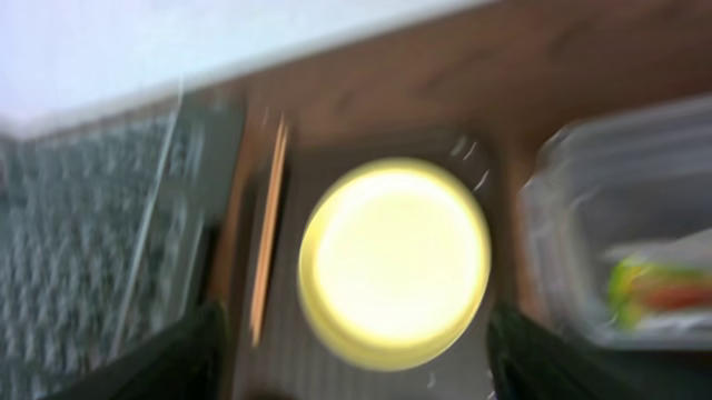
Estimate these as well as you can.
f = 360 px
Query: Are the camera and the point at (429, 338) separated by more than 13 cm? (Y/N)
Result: Y
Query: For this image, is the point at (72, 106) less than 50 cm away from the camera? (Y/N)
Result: N
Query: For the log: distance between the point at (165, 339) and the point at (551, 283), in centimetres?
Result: around 30.2 cm
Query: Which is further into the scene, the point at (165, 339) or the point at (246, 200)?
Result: the point at (246, 200)
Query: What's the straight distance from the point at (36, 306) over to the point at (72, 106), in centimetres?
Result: around 38.0 cm
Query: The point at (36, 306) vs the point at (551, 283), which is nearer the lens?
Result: the point at (551, 283)
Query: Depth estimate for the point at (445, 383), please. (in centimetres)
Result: around 30.4 cm
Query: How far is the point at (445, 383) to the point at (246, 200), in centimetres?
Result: around 30.4 cm
